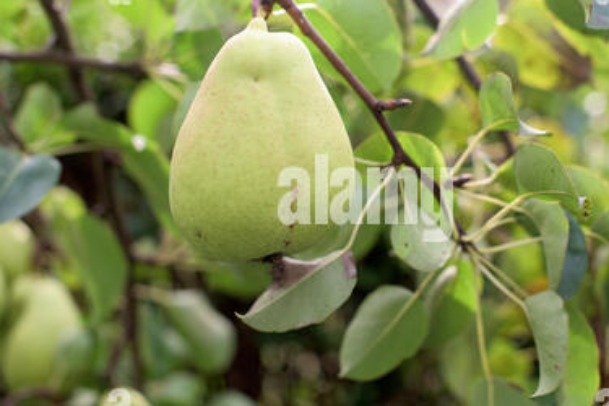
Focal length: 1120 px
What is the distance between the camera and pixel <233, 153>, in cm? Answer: The camera sees pixel <233, 153> at a depth of 40.2 cm.
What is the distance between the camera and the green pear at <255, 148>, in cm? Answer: The camera sees the green pear at <255, 148> at a depth of 40.3 cm.
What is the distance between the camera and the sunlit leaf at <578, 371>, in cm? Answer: The camera sees the sunlit leaf at <578, 371> at a depth of 48.8 cm.
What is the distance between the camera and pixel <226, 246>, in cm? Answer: The camera sees pixel <226, 246> at a depth of 41.1 cm.
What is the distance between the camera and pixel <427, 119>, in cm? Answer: The camera sees pixel <427, 119> at a depth of 62.9 cm.
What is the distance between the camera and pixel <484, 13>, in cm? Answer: The camera sees pixel <484, 13> at a depth of 50.7 cm.
